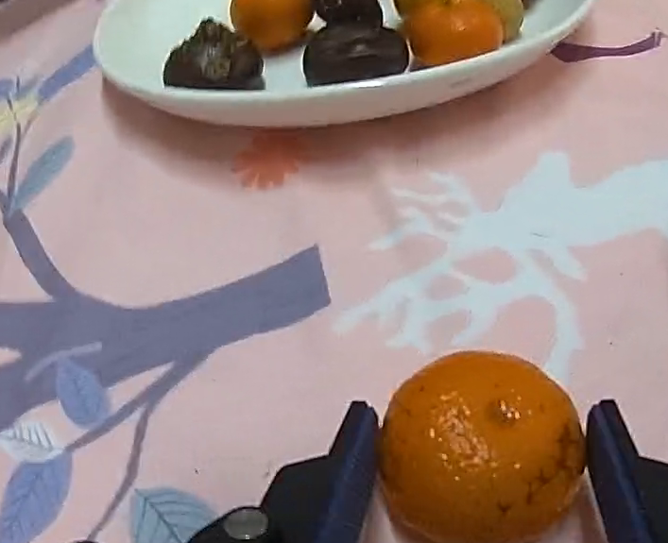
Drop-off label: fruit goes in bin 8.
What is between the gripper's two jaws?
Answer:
An orange citrus fruit.
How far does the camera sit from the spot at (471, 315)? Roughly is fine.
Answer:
0.16 m
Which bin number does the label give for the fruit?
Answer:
Bin 8.
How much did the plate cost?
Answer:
I can't tell the plate's price from a photo.
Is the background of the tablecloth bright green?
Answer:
No, it's pink.
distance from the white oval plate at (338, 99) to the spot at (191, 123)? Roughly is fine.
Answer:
0.08 m
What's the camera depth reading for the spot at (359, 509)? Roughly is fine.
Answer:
0.10 m
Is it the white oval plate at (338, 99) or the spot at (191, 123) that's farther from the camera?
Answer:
the spot at (191, 123)
